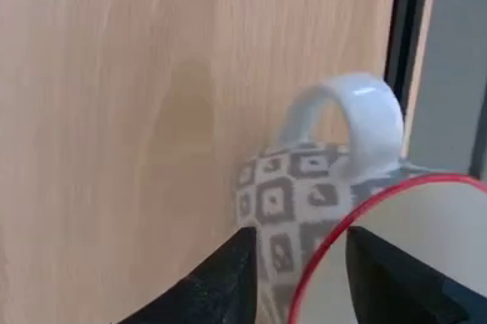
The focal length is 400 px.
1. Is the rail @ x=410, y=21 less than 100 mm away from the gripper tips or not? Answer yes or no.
No.
